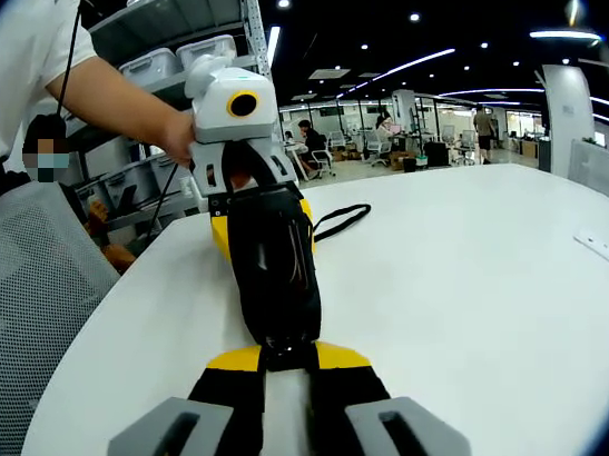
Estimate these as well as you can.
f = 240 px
Q: I'd like the distance from the camera to the spot at 469,136. (in centimeters) Leave out the unit.
A: 401.7
Q: the depth at the spot at 136,126? (in centimeters) Leave out the unit.
A: 22.5
Q: The spot at 457,120 to the spot at 469,136, how far? (in centimeters) Leave out the unit.
A: 66.3
